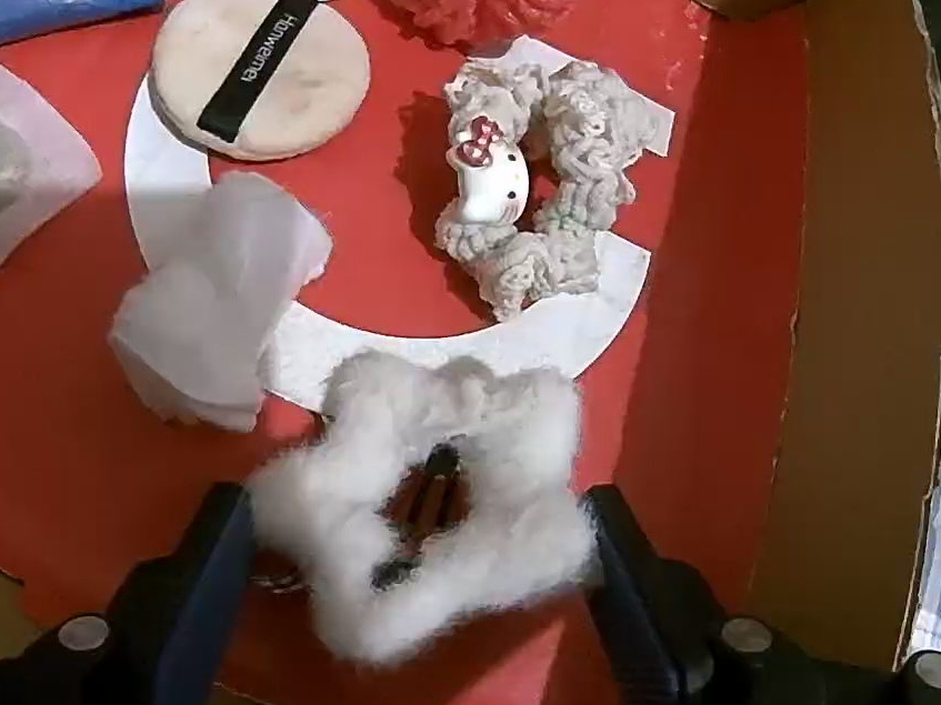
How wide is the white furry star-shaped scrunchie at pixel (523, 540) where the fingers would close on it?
2.3 in
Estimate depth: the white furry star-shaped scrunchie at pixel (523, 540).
3.9 in
